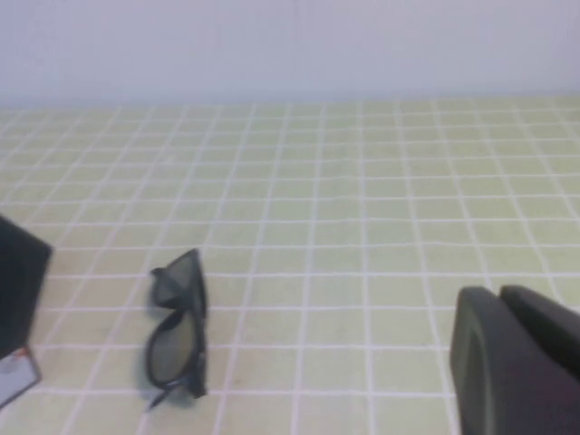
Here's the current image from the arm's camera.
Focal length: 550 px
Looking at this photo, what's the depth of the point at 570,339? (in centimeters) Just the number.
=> 9.0
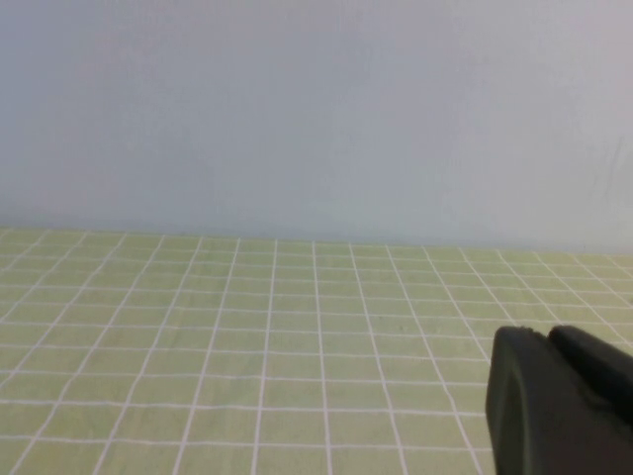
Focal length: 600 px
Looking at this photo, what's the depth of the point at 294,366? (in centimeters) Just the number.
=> 53.5
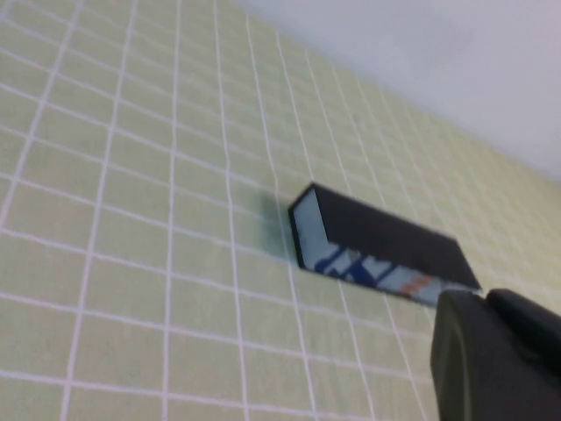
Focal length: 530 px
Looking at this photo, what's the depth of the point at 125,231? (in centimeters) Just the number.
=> 34.7
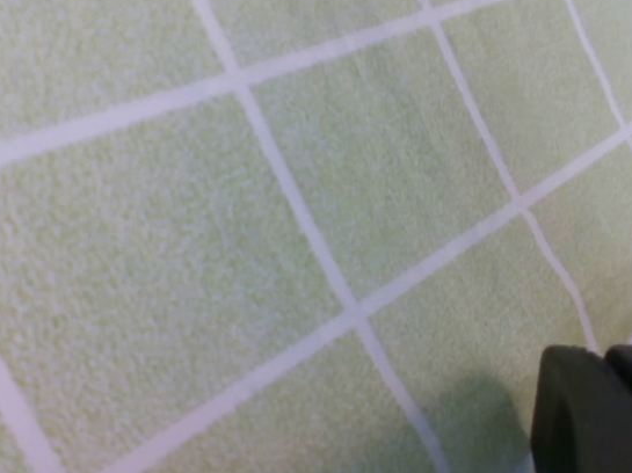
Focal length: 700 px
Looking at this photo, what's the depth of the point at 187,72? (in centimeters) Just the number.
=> 10.1
